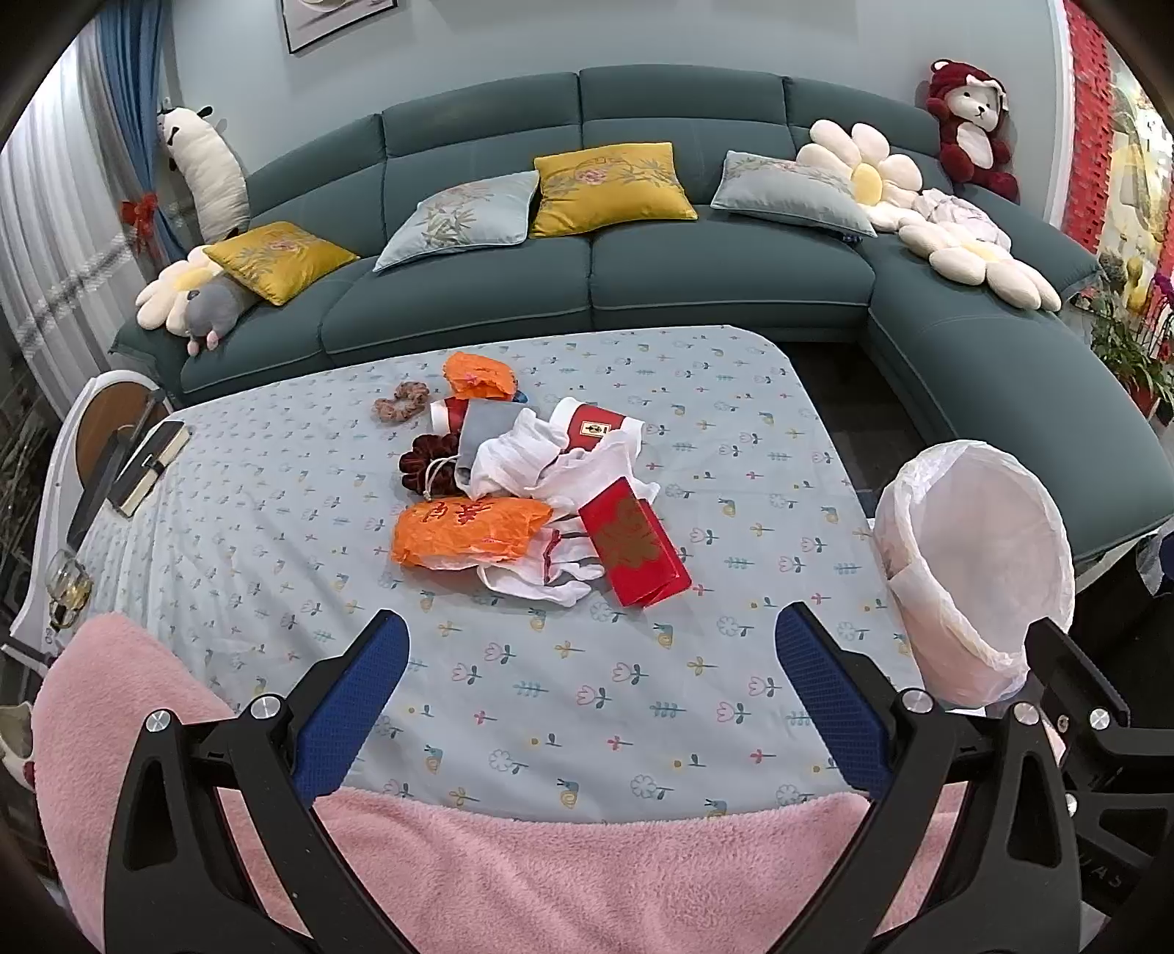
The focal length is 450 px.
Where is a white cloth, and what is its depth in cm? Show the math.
Position in the image: (511, 461)
Opposite edges: (485, 442), (538, 480)
Apparent size = sqrt((538 - 485)^2 + (480 - 442)^2) = 65 px
True size: about 5.8 cm
Depth = focal length * true size / apparent size = 450 * 5.8 / 65 = 40.2 cm
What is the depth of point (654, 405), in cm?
49.2
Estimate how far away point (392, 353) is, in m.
1.007
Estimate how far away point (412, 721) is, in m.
0.282
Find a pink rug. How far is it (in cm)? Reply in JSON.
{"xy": [422, 846], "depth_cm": 20.3}
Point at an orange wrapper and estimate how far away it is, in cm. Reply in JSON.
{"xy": [491, 528], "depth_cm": 35.4}
